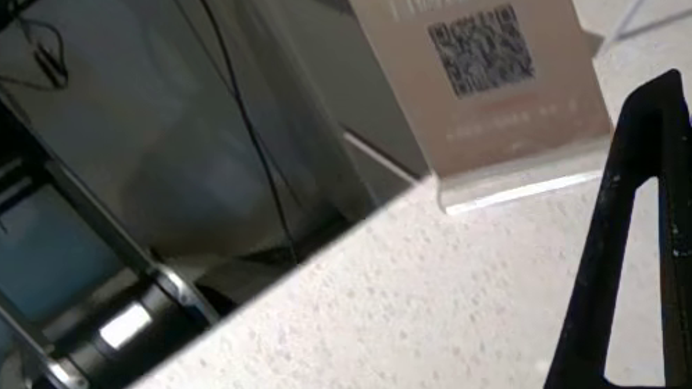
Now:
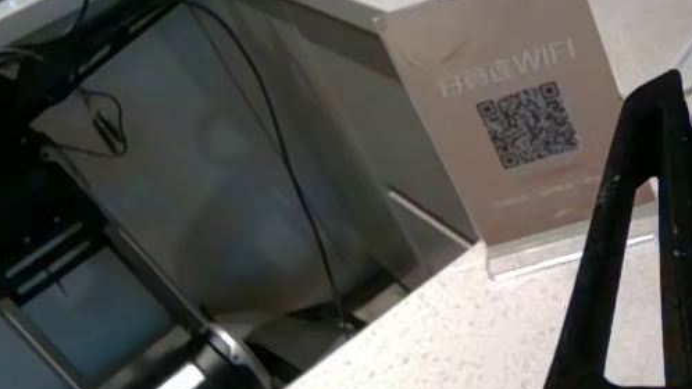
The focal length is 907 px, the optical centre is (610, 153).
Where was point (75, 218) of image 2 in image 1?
[15, 154]
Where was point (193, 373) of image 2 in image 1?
[139, 313]
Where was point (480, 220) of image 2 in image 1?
[431, 151]
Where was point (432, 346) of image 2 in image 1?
[379, 279]
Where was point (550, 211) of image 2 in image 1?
[505, 144]
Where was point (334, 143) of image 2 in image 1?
[288, 84]
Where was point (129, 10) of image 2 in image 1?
out of view
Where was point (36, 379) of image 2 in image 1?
out of view
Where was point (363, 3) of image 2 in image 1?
out of view
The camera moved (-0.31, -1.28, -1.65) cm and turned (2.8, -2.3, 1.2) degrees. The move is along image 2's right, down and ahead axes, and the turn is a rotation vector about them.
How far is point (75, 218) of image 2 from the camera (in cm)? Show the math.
Same point in image 1: (15, 154)
Lens distortion: small
With the camera's turn undone = (15, 154) rotated by (-2.8, 2.3, -1.2) degrees = (66, 210)
Shift in x = 66 - 75 = -9 px, too small to triangulate
Depth by eye ≈ 115.7 cm
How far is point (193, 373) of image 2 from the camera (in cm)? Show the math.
Same point in image 1: (139, 313)
Lens distortion: small
With the camera's turn undone = (139, 313) rotated by (-2.8, 2.3, -1.2) degrees = (184, 365)
Shift in x = 184 - 193 = -9 px, too small to triangulate
Depth by eye ≈ 111.7 cm
